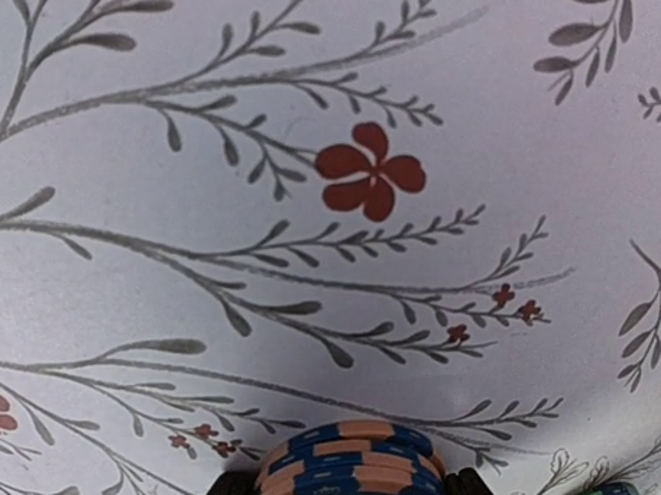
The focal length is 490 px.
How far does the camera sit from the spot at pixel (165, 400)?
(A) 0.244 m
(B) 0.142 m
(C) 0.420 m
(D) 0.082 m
(D)
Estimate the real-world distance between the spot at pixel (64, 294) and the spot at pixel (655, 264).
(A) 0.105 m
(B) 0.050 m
(A)
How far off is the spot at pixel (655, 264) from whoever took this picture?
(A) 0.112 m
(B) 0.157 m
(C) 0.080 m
(C)
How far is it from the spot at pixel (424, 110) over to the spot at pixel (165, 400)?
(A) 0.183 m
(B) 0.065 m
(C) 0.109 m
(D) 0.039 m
(B)
